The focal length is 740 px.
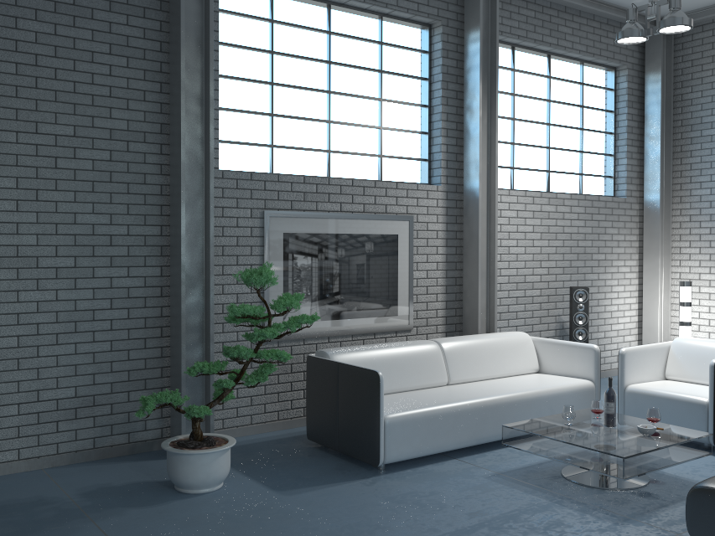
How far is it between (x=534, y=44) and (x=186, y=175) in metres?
4.17

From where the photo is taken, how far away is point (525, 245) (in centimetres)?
745

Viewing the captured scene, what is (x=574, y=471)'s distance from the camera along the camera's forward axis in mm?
4772

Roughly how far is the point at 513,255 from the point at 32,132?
14.8 ft

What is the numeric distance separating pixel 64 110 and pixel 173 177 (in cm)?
81

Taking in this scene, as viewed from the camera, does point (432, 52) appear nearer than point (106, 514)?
No

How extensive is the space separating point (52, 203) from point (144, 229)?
0.63 metres

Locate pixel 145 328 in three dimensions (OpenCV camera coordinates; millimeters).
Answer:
(-1483, 425, 5198)

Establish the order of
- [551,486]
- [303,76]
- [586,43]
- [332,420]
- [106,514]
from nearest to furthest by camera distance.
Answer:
[106,514] < [551,486] < [332,420] < [303,76] < [586,43]

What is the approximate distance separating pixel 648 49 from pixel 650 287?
268cm

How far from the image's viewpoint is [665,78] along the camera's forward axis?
8405 millimetres

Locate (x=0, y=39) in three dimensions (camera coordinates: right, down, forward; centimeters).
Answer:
(-222, -142, 461)

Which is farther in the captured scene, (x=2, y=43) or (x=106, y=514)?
(x=2, y=43)

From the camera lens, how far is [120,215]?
5071 mm

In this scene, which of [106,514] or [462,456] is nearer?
[106,514]

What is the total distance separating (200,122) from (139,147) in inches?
17.9

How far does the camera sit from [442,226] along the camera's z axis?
680cm

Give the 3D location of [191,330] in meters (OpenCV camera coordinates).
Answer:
(-1.15, 0.43, 5.17)

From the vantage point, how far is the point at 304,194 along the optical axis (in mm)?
5925

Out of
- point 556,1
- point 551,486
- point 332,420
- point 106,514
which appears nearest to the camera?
point 106,514

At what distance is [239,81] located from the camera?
19.0 feet

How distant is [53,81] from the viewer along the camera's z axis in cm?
480

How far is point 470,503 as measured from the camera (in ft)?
13.7
